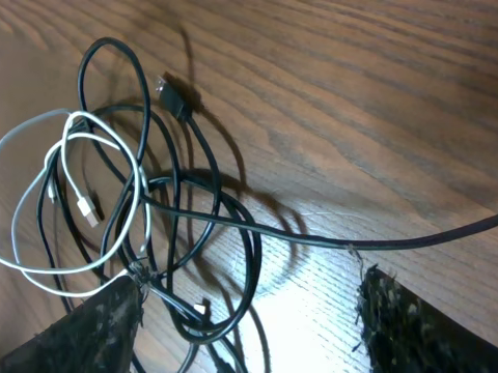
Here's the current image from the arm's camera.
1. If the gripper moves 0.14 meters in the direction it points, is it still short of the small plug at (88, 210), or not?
yes
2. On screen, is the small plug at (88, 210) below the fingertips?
no
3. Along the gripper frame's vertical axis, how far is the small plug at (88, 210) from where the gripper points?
0.068 meters down
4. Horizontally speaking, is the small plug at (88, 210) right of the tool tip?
no
